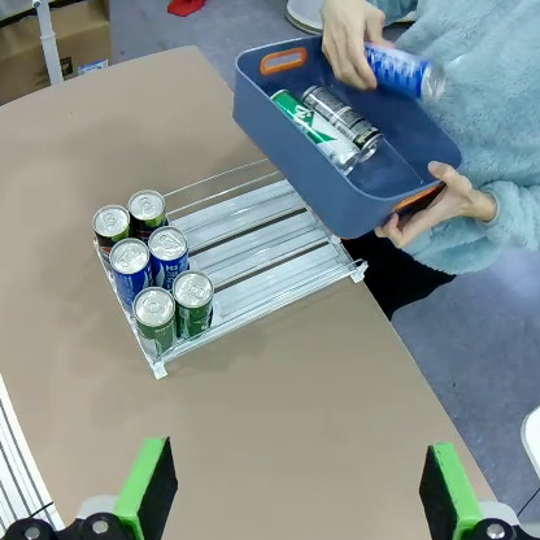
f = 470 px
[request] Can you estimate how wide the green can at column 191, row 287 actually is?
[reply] 4.3 cm
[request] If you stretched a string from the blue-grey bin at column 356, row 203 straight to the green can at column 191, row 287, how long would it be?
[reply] 22.7 cm
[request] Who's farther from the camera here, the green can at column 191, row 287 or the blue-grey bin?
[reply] the green can
